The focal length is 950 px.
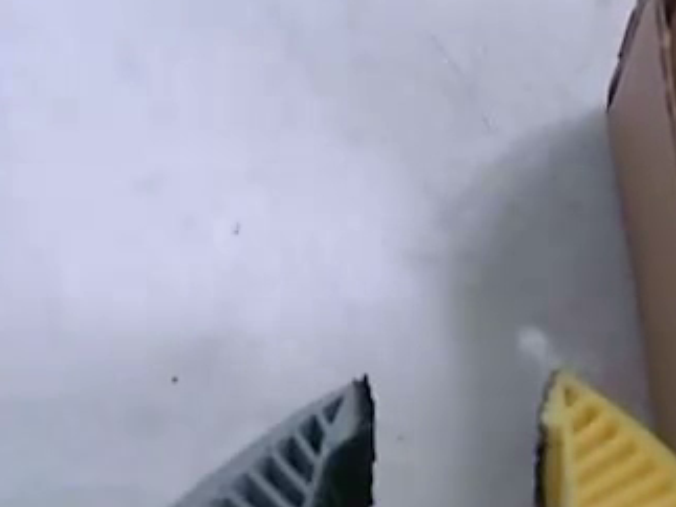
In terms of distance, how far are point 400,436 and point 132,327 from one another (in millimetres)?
46

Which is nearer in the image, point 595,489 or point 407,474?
point 595,489

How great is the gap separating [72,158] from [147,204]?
0.58 inches

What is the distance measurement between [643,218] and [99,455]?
0.296ft

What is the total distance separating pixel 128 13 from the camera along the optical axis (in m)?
0.163

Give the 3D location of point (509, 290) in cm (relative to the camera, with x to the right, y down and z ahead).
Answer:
(2.7, 0.6, 15.0)

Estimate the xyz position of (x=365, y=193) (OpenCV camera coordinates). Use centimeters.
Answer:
(0.4, -1.0, 15.5)

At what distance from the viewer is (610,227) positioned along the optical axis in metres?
0.150

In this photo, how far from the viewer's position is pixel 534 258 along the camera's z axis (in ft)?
0.494

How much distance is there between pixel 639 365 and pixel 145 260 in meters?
0.081

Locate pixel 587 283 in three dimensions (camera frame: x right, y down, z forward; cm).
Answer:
(4.0, 0.5, 14.9)

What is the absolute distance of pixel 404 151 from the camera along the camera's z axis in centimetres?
15.5

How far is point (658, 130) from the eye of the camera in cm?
11.3

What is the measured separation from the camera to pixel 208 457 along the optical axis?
15.1 cm

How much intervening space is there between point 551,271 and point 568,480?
0.048 m

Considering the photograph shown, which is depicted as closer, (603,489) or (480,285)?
(603,489)

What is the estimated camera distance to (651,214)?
0.124 meters

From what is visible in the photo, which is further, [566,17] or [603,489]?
[566,17]

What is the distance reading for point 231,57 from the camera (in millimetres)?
160

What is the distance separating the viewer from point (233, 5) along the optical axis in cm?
16.2

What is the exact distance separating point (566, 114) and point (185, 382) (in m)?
0.075
